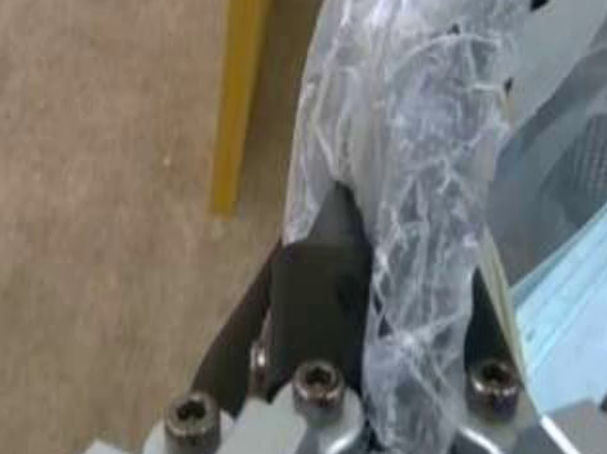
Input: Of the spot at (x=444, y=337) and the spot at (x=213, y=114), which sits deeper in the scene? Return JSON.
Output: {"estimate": "spot at (x=213, y=114)"}
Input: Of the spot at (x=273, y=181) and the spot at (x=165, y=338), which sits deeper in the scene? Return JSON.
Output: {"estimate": "spot at (x=273, y=181)"}
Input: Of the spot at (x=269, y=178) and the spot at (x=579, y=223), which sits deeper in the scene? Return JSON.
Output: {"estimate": "spot at (x=269, y=178)"}
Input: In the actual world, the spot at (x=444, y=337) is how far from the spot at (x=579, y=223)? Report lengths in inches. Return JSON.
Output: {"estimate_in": 6}
